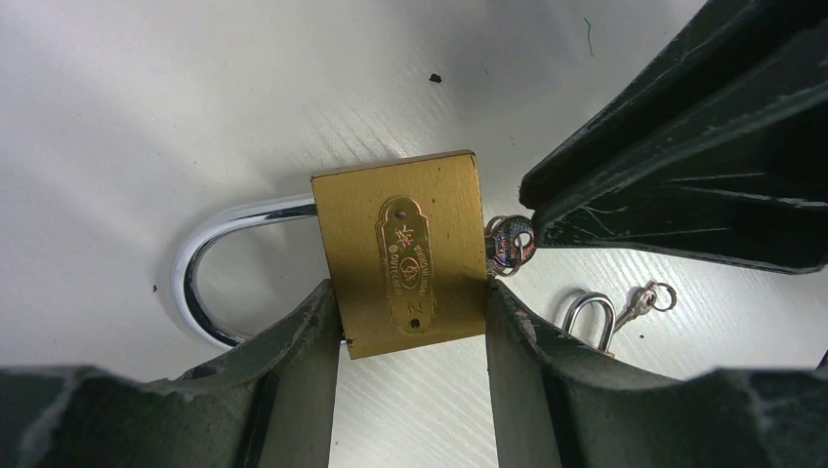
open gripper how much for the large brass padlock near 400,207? 4.9 cm
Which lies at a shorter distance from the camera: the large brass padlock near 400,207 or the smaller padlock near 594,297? the large brass padlock
